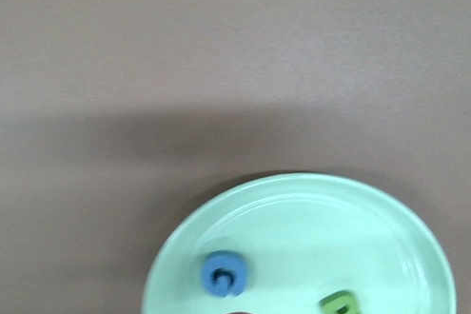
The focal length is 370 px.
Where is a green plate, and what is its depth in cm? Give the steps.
Pixel: (317, 236)
Endpoints: (161, 249), (455, 297)
Size in the image = √((455 − 161)² + (297 − 249)²) = 298 px
Actual size ≈ 18.2 cm
Distance from the camera = focal length × actual size ÷ size in the image = 370 × 18.2 ÷ 298 = 22.6 cm
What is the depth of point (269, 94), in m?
0.221
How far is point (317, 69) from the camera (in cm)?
21.7
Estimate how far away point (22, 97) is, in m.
0.223
